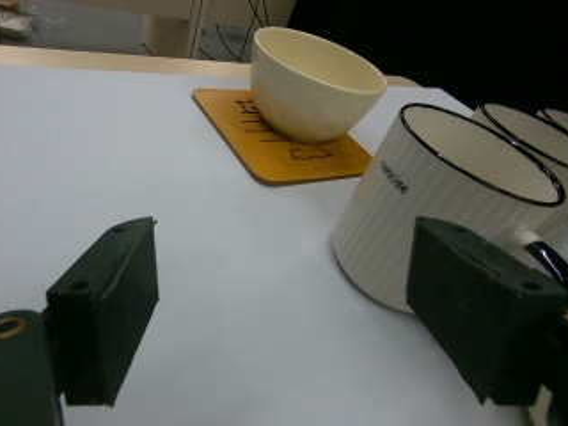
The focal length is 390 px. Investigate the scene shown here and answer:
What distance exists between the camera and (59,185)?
0.211 metres

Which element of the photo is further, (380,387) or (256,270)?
(256,270)

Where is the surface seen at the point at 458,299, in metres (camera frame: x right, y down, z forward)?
(0.036, 0.018, 0.084)

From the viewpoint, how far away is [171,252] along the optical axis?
0.205 meters

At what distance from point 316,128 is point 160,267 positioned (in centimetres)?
18.2

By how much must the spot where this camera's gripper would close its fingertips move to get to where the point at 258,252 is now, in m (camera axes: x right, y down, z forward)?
(-0.016, 0.017, 0.117)

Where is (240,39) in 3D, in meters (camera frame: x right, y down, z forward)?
(-0.276, -1.083, 2.380)

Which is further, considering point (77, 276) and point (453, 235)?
point (453, 235)

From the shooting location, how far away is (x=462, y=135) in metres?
0.242

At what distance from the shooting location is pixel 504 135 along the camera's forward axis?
0.237 metres

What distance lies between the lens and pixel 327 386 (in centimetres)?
18.2

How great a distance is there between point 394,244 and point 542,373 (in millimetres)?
135

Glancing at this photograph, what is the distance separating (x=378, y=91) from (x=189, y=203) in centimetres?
17.5

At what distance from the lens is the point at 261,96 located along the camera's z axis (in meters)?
0.317

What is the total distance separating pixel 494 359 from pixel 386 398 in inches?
5.15

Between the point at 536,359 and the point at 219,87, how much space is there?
364mm

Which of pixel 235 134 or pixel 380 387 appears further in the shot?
pixel 235 134

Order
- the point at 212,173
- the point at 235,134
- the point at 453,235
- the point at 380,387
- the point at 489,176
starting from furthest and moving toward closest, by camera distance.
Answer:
the point at 235,134 > the point at 212,173 > the point at 489,176 > the point at 380,387 > the point at 453,235

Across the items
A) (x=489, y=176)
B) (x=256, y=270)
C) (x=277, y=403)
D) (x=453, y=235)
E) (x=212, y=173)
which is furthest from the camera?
(x=212, y=173)

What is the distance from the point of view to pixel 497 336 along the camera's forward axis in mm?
73

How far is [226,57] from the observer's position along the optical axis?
2.148 meters

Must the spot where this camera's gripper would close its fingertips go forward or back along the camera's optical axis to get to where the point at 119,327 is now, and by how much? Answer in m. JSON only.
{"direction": "back", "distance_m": 0.042}

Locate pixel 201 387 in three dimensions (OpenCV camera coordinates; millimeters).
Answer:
(-35, 74, 159)

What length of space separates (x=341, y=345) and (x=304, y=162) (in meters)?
0.160

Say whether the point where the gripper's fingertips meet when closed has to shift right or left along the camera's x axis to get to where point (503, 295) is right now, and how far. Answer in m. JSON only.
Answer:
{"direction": "right", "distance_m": 0.038}

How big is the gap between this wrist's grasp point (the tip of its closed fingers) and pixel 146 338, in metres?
0.094

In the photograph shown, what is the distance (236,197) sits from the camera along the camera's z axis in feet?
0.854
